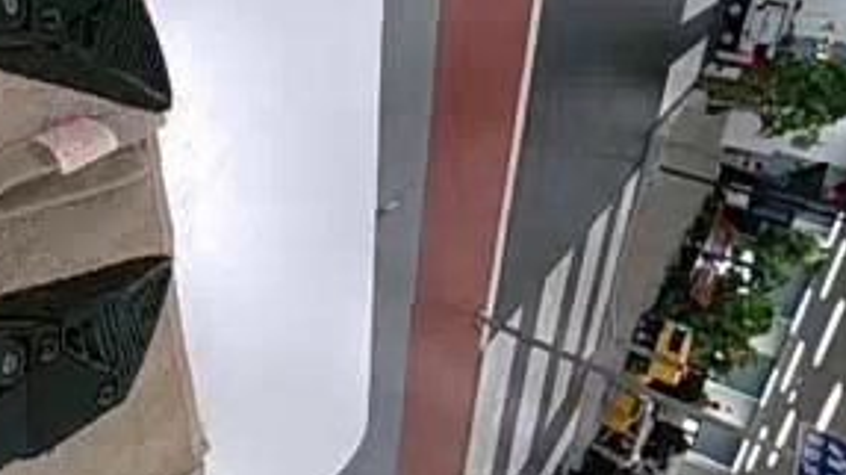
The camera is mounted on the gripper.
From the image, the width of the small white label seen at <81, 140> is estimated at 3 cm.
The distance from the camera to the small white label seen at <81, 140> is 29 cm.
